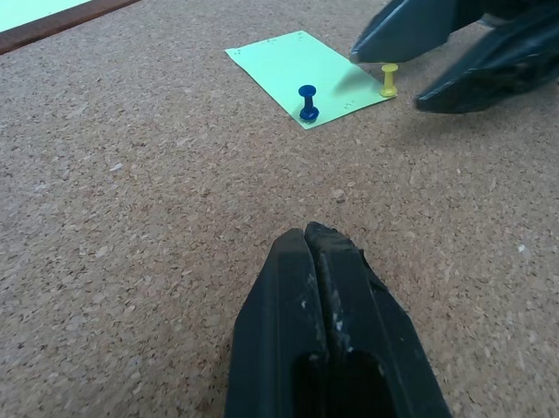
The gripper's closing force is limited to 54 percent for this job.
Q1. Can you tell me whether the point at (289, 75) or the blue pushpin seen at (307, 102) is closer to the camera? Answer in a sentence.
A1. The blue pushpin seen at (307, 102) is closer.

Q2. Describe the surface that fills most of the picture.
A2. It is a speckled brown cork board.

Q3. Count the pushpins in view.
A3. Two pushpins

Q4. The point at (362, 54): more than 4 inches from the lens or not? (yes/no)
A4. Yes

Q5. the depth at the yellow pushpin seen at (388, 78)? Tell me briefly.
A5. 6.2 inches.

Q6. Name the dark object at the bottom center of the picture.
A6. A closed black gripper

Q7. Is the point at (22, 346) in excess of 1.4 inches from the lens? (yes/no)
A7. Yes

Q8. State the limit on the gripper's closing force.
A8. The closing force is limited to 54 percent.

